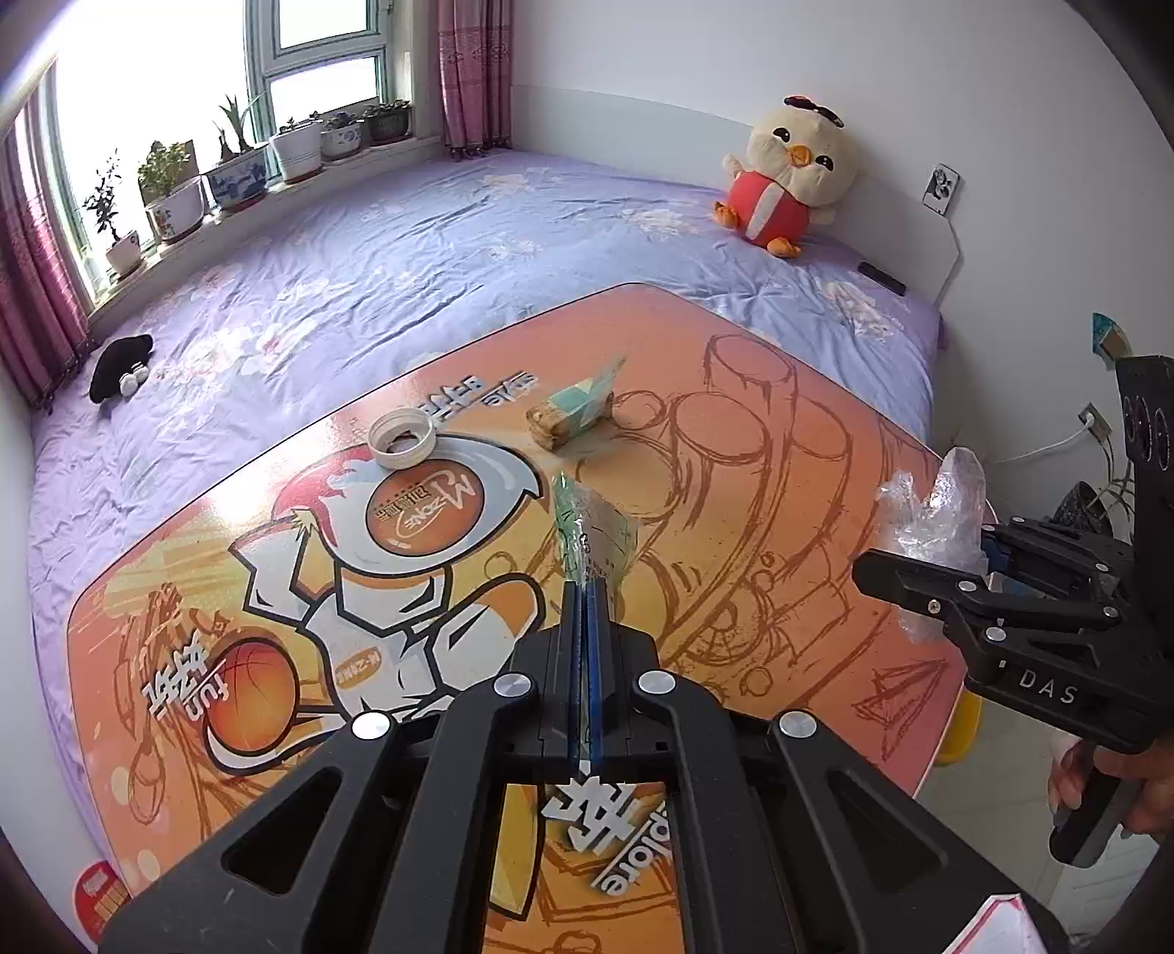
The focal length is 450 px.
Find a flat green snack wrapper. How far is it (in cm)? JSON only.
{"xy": [593, 533], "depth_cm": 13.7}
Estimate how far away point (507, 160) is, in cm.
145.7
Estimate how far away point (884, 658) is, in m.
0.169
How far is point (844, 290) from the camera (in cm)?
94.9
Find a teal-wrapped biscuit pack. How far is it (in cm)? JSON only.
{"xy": [573, 415], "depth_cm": 23.9}
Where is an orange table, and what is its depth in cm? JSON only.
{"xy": [808, 470], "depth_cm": 24.5}
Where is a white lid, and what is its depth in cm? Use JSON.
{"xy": [402, 439], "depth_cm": 24.6}
